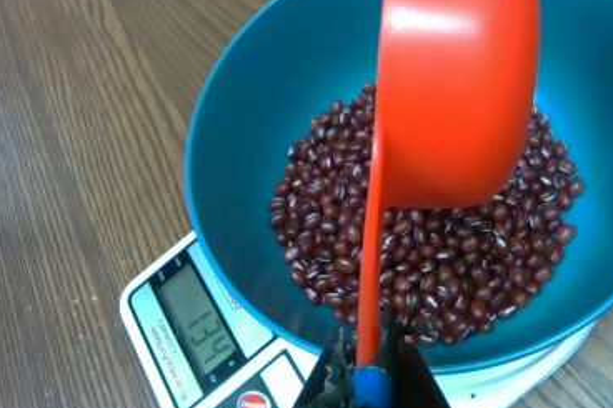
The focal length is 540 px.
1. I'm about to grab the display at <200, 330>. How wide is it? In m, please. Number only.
0.02
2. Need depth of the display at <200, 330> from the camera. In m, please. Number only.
0.25
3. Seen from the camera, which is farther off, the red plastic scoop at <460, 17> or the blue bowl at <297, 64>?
blue bowl
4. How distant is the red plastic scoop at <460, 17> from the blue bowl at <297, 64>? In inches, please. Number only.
6
